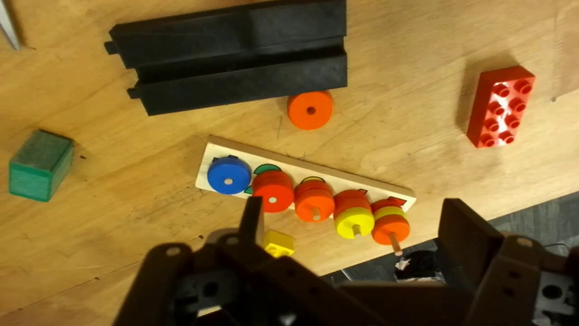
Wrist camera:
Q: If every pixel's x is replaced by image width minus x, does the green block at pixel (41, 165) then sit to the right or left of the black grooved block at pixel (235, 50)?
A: right
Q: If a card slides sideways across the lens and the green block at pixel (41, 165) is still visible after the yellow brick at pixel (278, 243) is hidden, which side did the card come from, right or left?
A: right
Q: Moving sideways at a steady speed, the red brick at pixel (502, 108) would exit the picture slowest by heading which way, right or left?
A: left
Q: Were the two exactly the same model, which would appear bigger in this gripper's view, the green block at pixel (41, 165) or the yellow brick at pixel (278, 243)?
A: the green block
